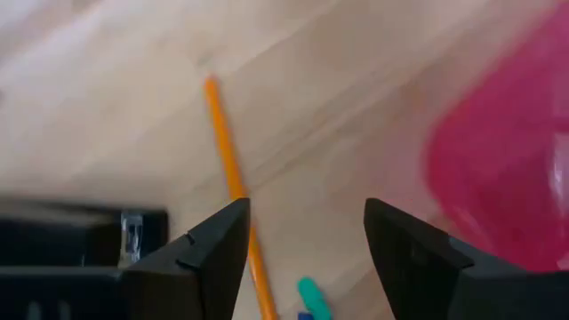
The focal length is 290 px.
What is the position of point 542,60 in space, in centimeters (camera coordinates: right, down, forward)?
(15.1, -6.0, 16.8)

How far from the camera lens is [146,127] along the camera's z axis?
0.585 ft

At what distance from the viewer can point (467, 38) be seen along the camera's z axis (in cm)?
17.2

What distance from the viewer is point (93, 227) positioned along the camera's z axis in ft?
0.468

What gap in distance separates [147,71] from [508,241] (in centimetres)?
23.8

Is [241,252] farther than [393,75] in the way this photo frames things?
No

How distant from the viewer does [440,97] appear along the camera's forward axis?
17.0 cm

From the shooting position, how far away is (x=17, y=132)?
182 millimetres

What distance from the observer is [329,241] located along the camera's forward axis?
16.8 cm

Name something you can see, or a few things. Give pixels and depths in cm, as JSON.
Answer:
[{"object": "orange pencil", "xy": [233, 181], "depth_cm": 17.3}]

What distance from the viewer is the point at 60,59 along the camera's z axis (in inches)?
7.25

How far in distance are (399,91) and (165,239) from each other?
164 mm

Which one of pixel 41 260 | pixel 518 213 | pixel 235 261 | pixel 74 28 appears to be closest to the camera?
pixel 235 261

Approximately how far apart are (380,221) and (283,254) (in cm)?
9.1

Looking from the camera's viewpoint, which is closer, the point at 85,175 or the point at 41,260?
the point at 41,260

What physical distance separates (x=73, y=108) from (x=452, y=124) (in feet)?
0.770

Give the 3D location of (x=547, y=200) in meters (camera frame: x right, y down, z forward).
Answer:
(0.148, 0.022, 0.162)

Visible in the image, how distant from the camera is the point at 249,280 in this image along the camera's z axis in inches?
6.65
